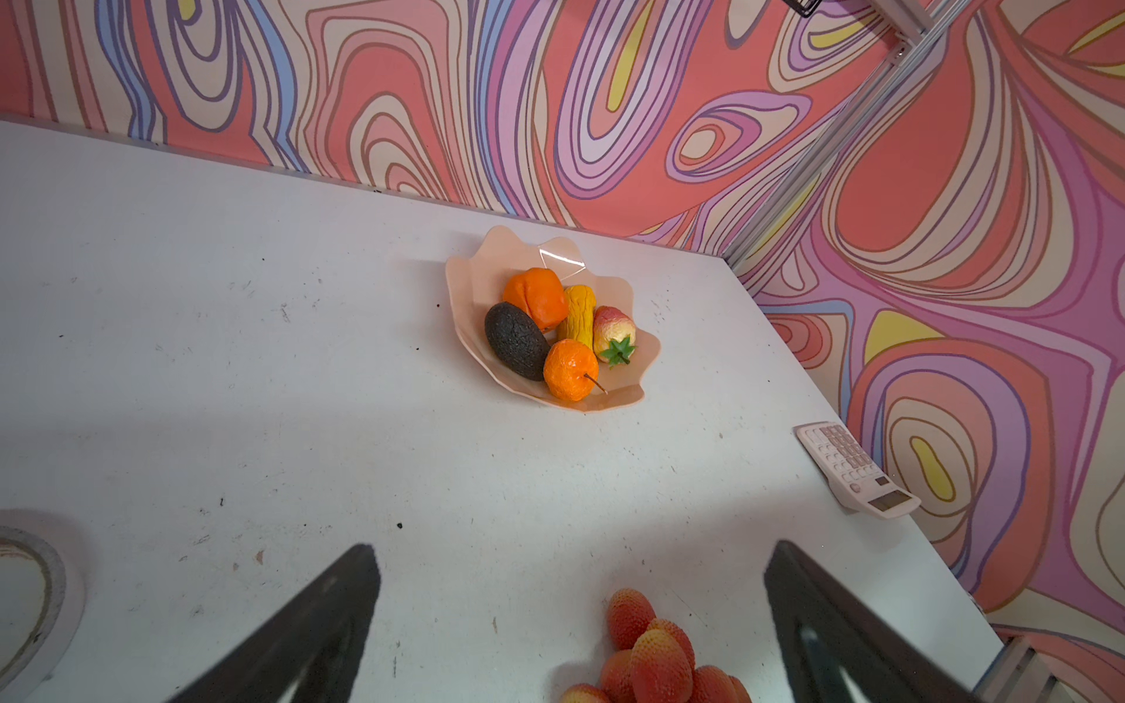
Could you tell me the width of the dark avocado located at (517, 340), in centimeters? I'd say 4.7 cm.
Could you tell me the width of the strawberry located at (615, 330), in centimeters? I'd say 4.8 cm.
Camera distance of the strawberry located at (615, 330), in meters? Somewhere near 0.439 m.
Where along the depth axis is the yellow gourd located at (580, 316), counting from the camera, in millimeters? Roughly 459 mm from the viewpoint.
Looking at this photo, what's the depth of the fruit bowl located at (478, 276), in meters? Its depth is about 0.447 m.
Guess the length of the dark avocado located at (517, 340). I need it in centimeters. I'd say 8.3 cm.
